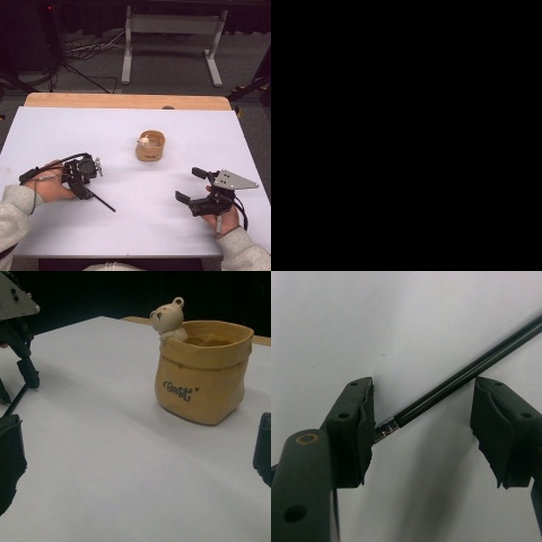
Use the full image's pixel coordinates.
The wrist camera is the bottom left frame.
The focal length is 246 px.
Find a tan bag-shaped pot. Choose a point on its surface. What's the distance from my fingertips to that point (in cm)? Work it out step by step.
Where the fingertips would meet: at (136, 420), depth ≈ 11.2 cm
Tan bag-shaped pot: at (202, 373), depth ≈ 20.2 cm
Ahead = object depth − fingertip depth = 20.2 − 11.2 = 9.0 cm
Right of the fingertips ≈ 6.2 cm
Down from the fingertips ≈ -3.4 cm
Straight-line distance = √(ahead² + right² + down²) = √(9.0² + 6.2² + (-3.4)²) = 11.4 cm
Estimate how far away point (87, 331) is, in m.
0.563
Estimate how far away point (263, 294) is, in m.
1.387
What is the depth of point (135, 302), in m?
1.317
